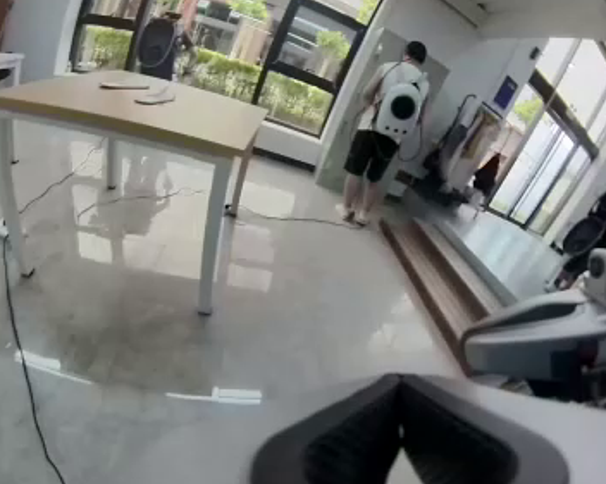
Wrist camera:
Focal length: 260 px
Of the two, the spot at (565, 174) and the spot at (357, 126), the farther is the spot at (565, 174).
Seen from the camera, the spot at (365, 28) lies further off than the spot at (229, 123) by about 1.53 metres.
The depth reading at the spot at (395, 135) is 1.93 metres.
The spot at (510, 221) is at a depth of 4.13 metres.
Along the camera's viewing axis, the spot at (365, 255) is 1.88 metres out.
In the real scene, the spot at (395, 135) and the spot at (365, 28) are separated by 1.72 metres, point to point.
